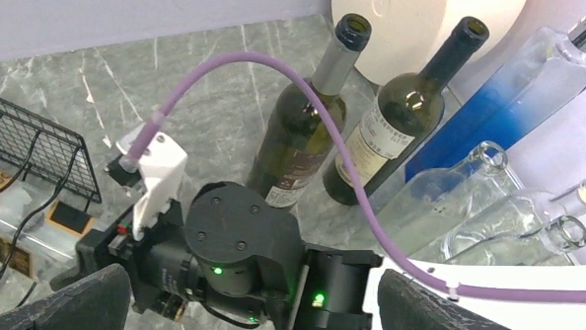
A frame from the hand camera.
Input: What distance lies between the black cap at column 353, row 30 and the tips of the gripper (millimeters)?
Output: Roughly 262 millimeters.
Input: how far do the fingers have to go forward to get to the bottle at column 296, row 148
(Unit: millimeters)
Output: About 252 millimeters along the axis.
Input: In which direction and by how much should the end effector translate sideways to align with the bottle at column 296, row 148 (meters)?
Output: For the bottle at column 296, row 148: 0.030 meters to the right.
